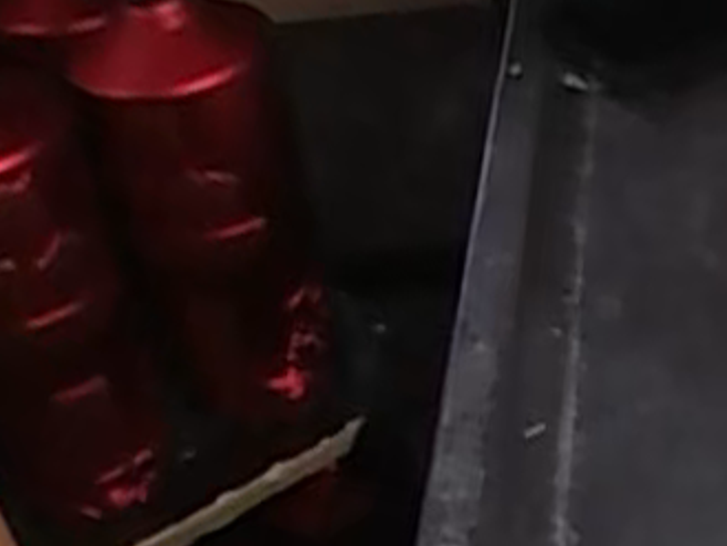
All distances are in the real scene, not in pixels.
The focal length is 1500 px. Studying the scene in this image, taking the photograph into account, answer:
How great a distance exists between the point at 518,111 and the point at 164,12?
0.573 feet

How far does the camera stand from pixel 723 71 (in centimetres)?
74.8

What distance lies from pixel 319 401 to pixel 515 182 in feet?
0.625

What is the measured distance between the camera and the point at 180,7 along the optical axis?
63.8cm

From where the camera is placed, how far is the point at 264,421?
2.567ft

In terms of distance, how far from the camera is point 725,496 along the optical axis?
1.580ft

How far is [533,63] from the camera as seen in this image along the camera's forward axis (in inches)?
28.81

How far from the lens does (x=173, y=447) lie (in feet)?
2.345

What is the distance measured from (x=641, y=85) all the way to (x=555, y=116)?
0.183 ft

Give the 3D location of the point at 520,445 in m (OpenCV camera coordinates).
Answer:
(0.052, 0.057, 0.491)

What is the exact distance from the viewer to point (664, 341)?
21.10 inches

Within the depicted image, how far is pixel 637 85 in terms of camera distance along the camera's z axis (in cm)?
74.3

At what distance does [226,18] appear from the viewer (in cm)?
66.4

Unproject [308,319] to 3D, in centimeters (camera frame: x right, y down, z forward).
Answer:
(-2.6, 2.2, 72.8)

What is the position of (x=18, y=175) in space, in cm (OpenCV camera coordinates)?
(-12.5, -3.5, 58.4)
